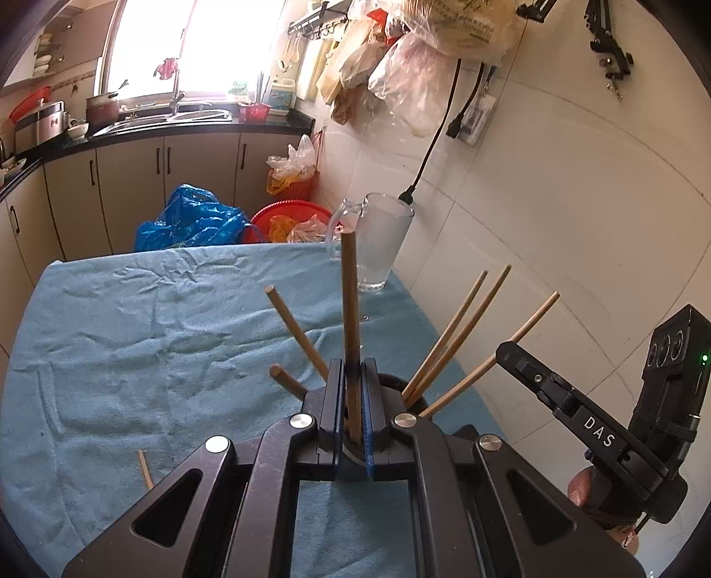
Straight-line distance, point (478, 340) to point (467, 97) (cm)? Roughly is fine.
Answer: Roughly 51 centimetres.
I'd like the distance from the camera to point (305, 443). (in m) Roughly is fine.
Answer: Roughly 0.08 metres.
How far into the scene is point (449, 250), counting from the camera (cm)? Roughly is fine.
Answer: Roughly 55 centimetres.
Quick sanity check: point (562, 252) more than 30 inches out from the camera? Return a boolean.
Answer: False
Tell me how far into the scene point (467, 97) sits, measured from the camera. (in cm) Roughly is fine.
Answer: Roughly 41 centimetres.
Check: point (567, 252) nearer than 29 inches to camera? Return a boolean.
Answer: True
